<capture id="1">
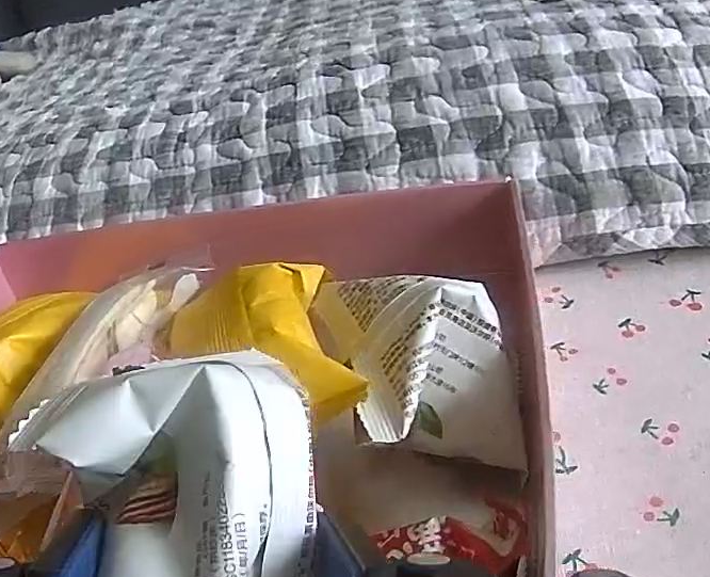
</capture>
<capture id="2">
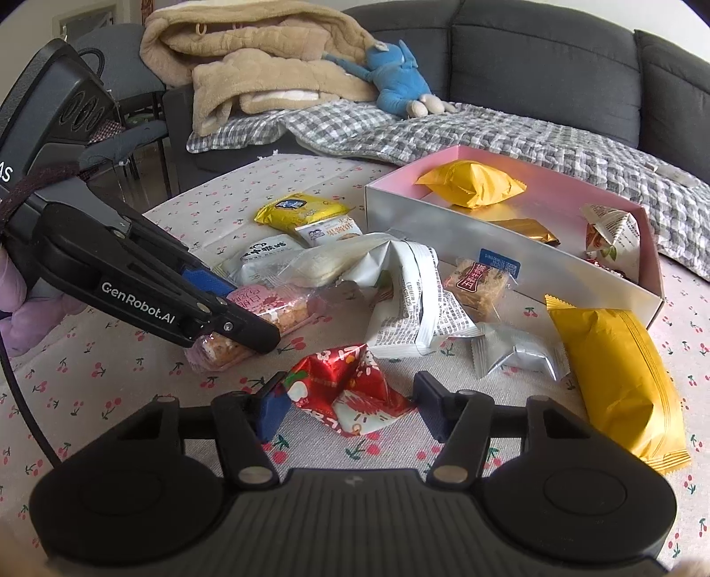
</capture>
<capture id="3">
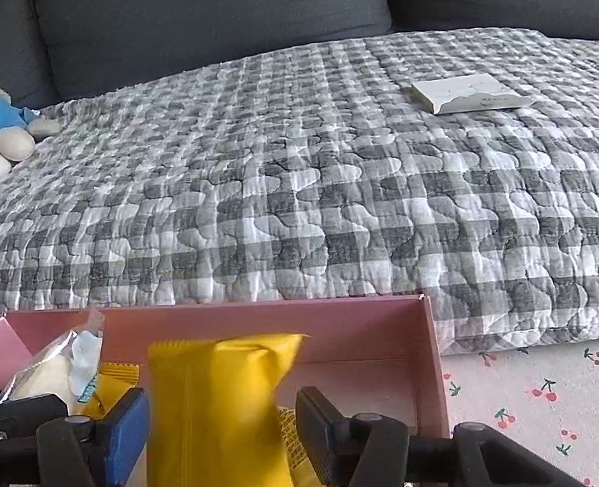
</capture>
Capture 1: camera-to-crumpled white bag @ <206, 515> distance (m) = 0.12
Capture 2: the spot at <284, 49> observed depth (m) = 0.72
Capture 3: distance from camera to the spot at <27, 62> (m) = 0.68
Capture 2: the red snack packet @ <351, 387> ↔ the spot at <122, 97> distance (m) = 1.07
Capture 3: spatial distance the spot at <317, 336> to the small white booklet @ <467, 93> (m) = 0.23
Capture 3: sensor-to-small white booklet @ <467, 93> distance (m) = 0.34
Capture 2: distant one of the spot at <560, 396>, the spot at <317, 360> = spot at <560, 396>
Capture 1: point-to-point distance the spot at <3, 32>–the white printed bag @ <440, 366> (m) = 0.80
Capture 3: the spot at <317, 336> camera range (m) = 0.24
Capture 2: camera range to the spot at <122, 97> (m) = 0.65
